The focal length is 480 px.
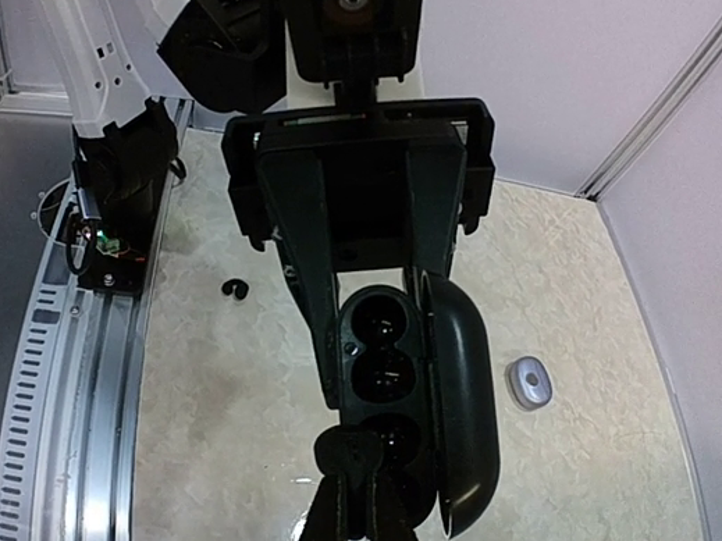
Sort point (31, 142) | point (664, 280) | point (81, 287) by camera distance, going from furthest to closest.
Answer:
point (664, 280), point (31, 142), point (81, 287)

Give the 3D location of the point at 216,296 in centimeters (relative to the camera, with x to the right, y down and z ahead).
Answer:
(-14.8, 2.8, 47.2)

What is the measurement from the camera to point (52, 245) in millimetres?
433

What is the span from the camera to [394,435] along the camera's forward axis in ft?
0.364

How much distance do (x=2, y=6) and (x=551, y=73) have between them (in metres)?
0.774

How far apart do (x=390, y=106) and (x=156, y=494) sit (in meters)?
0.362

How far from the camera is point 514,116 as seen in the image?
690 mm

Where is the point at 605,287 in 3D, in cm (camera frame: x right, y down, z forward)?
(38.5, 2.9, 68.0)

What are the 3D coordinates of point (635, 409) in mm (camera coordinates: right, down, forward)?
(379, 196, 565)

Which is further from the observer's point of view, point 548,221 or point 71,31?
point 548,221

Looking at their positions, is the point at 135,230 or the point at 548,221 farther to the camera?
the point at 548,221

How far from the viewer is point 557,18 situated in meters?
0.541

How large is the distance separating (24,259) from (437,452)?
48.7cm

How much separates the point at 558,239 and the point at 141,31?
26.69 inches

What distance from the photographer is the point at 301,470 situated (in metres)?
0.403

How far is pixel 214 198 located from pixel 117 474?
328 millimetres

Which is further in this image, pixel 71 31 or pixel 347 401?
pixel 71 31

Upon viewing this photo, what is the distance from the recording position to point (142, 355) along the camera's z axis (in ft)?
1.352

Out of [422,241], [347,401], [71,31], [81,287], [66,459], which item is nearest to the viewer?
[347,401]

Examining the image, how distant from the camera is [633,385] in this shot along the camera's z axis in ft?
1.928

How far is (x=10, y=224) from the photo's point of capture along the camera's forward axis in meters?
0.426

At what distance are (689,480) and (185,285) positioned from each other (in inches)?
28.27

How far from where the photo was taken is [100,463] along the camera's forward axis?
0.345 meters
